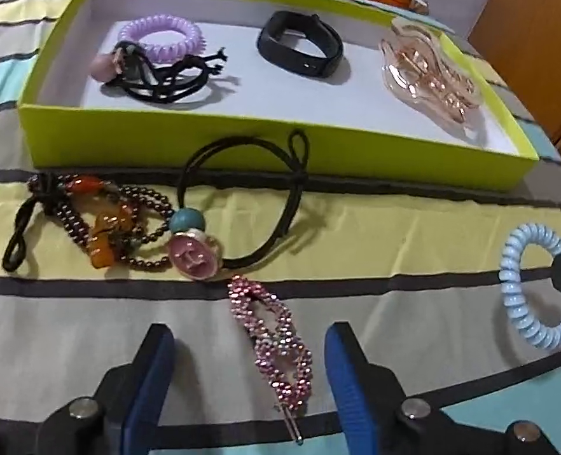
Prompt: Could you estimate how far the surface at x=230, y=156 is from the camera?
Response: It's about 162 millimetres away.

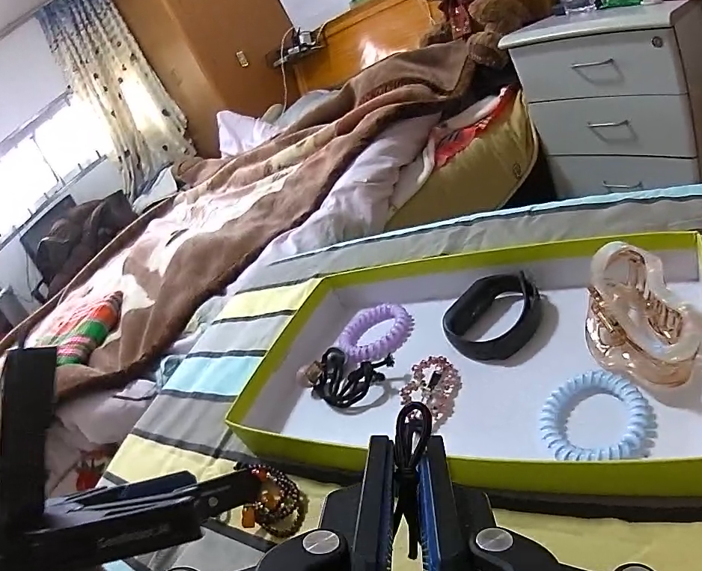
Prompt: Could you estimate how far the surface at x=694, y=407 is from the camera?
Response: It's about 164 millimetres away.

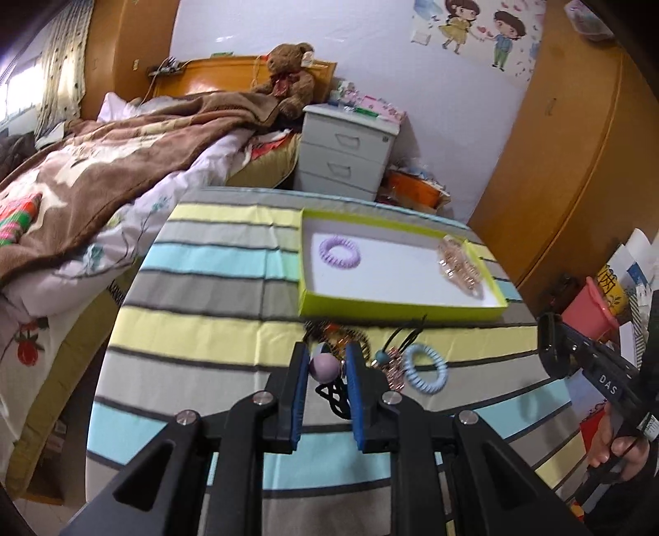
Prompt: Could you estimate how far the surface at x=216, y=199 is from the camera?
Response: It's about 364 millimetres away.

